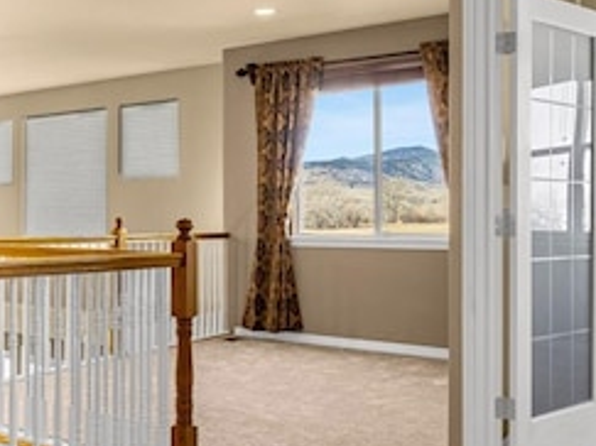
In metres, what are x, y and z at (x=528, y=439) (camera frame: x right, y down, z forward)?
(0.90, 0.87, 3.36)

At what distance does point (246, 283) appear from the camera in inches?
284

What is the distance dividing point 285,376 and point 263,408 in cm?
93

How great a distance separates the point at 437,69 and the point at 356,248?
1.58 m

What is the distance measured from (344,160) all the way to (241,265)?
53.2 inches

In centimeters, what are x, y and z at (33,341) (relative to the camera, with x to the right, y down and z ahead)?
(-92, 41, 260)

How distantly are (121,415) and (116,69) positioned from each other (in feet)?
18.9

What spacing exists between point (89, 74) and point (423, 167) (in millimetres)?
3829

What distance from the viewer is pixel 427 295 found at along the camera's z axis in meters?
6.43

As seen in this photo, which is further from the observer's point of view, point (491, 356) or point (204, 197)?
point (204, 197)

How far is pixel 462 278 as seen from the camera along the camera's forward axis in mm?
3334

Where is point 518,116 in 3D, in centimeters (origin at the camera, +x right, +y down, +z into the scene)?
(85, -42, 329)

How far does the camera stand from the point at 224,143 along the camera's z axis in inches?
289

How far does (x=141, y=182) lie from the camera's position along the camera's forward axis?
832 cm

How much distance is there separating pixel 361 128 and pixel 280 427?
3.31 metres

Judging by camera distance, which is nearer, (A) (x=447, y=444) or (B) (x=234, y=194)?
(A) (x=447, y=444)

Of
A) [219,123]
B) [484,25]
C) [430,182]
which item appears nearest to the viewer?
[484,25]

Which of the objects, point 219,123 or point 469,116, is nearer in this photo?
point 469,116

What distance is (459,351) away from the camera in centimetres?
336

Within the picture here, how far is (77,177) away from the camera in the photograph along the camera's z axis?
881 centimetres

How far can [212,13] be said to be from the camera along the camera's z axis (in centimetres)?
608

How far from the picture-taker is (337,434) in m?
4.10

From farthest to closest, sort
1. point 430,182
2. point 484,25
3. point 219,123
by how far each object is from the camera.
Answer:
point 219,123 > point 430,182 > point 484,25
